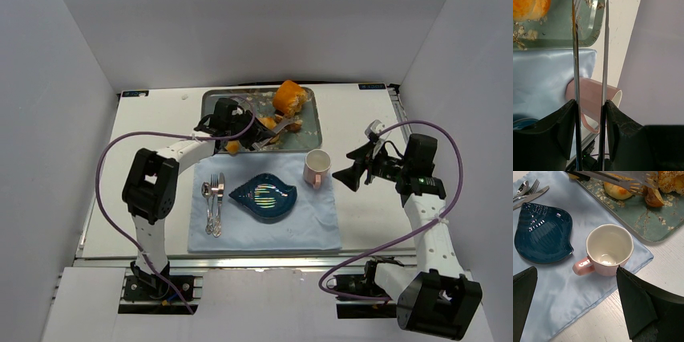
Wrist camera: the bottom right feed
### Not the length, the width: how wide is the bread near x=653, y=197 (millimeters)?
About 46 mm across.

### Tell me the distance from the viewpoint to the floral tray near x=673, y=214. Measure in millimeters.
Roughly 389 mm.

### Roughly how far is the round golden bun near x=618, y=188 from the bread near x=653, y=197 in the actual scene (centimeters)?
My estimate is 9.4 cm.

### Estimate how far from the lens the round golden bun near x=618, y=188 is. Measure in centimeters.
39.9 cm, roughly.

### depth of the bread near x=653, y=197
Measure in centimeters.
It's about 36.6 cm away.

